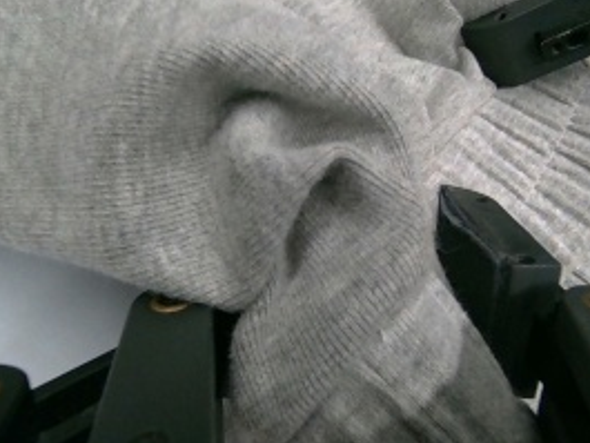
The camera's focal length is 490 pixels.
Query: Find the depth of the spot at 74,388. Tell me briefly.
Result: Measured from the camera, the spot at 74,388 is 6.8 cm away.
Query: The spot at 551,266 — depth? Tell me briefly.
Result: The z-distance from the camera to the spot at 551,266 is 7.0 cm.
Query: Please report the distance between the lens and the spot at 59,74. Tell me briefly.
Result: Looking through the camera, the spot at 59,74 is about 7.8 cm away.
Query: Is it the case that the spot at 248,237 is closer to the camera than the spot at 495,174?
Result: Yes.
